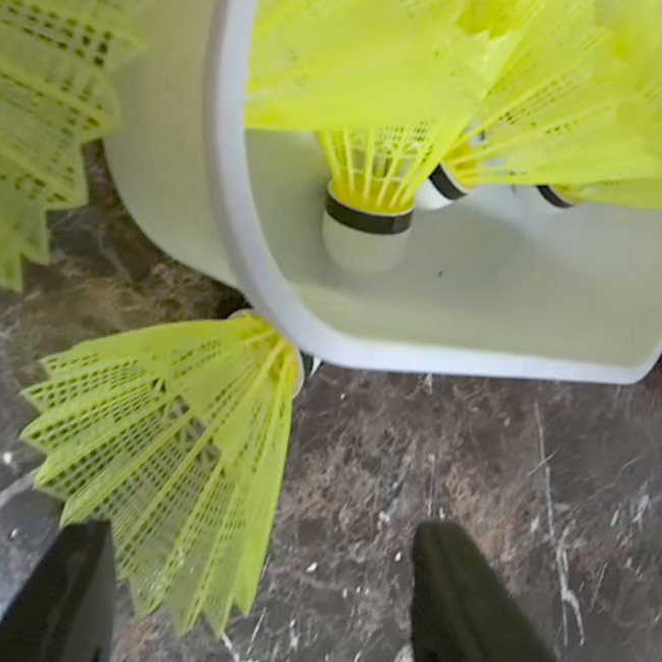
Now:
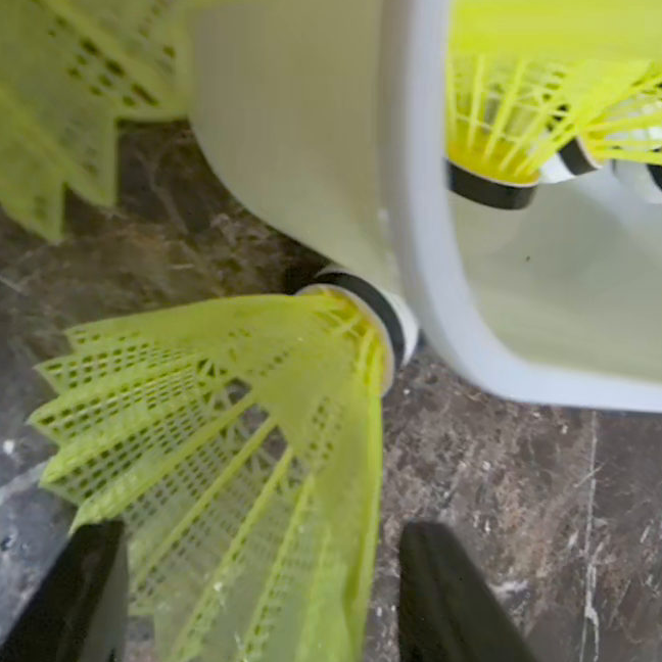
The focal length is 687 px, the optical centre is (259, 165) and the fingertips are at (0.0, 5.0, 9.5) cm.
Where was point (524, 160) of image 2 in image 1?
[397, 194]
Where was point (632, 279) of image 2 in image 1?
[532, 278]
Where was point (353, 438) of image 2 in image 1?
[272, 427]
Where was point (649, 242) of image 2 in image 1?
[548, 246]
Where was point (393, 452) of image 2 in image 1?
[337, 449]
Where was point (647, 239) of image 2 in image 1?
[547, 244]
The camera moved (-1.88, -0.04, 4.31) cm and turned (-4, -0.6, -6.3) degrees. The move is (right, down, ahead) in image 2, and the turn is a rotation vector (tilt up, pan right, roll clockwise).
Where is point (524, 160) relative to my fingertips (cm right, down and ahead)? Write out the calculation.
Same point in image 1: (397, 194)
Lens distortion: small
Without the rotation = (397, 194) rotated by (4, 0.6, 6.3) degrees = (403, 162)
Shift in x = 403 - 524 = -121 px
Pixels from centre = 403 - 259 = 144 px
Depth = (focal length * move right - pixels from centre * move ahead) / shift = (687 * (-1.88) - 144 * 4.31) / (-121) = (-1291.56 - 620.64) / (-121) = -1912.2 / (-121) = 15.8 cm
Right of the camera = (x - centre x) * depth / focal length = (524 - 259) * 15.8 / 687 = 6.1 cm
Down from the camera = (y - centre y) * depth / focal length = (160 - 165) * 15.8 / 687 = -0.1 cm
From the fingertips = (right, down, depth) - fingertips = (6.1, -0.1, 15.8) - (0.0, 5.0, 9.5) = (6.1, -5.1, 6.3) cm
Between the fingers? no
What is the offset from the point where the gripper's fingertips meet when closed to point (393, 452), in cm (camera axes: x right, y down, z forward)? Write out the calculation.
Same point in image 1: (337, 449)
Lens distortion: small
Without the rotation = (337, 449) rotated by (4, 0.6, 6.3) degrees = (314, 402)
Shift in x = 314 - 393 = -79 px
Pixels from centre = 314 - 259 = 55 px
Depth = (focal length * move right - pixels from centre * move ahead) / shift = (687 * (-1.88) - 55 * 4.31) / (-79) = (-1291.56 - 237.05) / (-79) = -1528.61 / (-79) = 19.3 cm
Right of the camera ≈ 3.8 cm
Down from the camera ≈ 7.6 cm
From the fingertips = (right, down, depth) - fingertips = (3.8, 7.6, 19.3) - (0.0, 5.0, 9.5) = (3.8, 2.6, 9.8) cm
Between the fingers? no
